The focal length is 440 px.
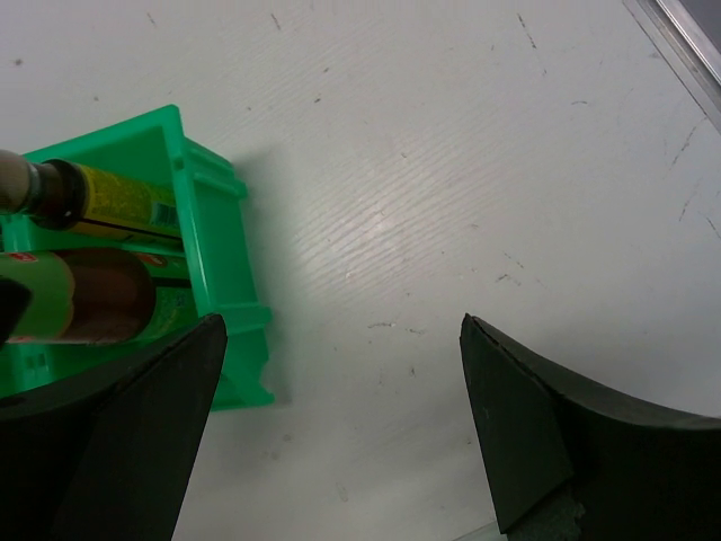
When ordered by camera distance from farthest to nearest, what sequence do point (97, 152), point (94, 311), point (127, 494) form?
1. point (97, 152)
2. point (94, 311)
3. point (127, 494)

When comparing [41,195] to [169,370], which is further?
[41,195]

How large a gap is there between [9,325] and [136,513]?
8.9 centimetres

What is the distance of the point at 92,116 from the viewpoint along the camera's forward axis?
0.347m

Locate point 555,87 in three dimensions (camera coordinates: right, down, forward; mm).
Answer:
(121, -118, 272)

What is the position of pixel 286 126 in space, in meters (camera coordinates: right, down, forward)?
(-0.052, -0.106, 0.311)

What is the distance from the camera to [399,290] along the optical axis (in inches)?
11.42

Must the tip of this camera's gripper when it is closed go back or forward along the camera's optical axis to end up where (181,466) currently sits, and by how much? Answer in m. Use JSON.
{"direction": "back", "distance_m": 0.035}

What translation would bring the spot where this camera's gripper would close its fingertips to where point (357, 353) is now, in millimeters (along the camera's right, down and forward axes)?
(4, 34, 146)

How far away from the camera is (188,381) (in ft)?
0.388

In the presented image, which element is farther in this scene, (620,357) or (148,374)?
(620,357)

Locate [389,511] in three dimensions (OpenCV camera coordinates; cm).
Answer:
(1.9, 15.4, 28.8)

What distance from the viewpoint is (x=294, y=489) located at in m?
0.302

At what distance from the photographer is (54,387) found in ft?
0.278

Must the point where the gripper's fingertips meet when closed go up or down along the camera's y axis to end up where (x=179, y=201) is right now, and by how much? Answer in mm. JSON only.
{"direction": "up", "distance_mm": 58}

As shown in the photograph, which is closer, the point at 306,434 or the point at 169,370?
the point at 169,370

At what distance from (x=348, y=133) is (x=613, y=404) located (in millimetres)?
259

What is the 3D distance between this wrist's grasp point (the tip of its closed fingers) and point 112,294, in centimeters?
12.8

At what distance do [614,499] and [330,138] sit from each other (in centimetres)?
27.8

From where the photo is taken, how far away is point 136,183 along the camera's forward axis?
26.2cm

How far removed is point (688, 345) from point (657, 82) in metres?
0.156

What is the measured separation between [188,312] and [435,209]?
0.167m

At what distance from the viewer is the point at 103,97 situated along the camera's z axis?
1.133 feet

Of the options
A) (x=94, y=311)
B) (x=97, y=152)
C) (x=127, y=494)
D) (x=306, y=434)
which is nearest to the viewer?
(x=127, y=494)

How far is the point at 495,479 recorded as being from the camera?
114 mm

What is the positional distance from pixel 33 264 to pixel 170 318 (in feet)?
0.267

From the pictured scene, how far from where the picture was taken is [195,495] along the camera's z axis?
1.044ft
